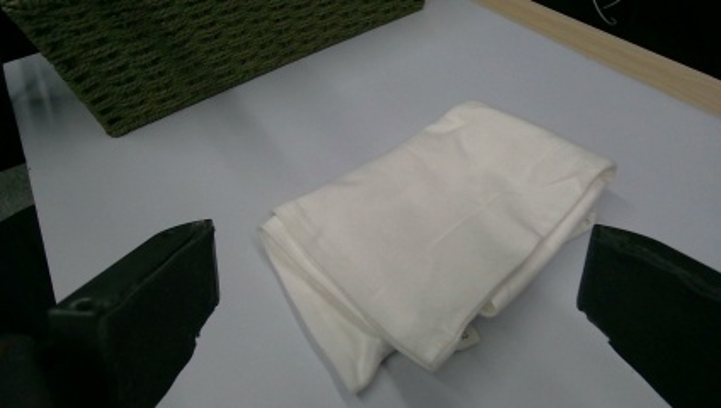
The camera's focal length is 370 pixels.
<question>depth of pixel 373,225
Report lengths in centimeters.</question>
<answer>Pixel 373,225 sits about 24.1 centimeters away.</answer>
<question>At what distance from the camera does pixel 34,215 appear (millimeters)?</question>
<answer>Pixel 34,215 sits about 329 millimeters away.</answer>
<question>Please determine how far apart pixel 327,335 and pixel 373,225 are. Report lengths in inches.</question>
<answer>roughly 2.9 inches</answer>
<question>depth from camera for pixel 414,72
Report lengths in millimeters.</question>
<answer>Depth: 375 millimeters.</answer>
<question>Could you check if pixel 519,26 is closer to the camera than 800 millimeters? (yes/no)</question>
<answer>Yes.</answer>
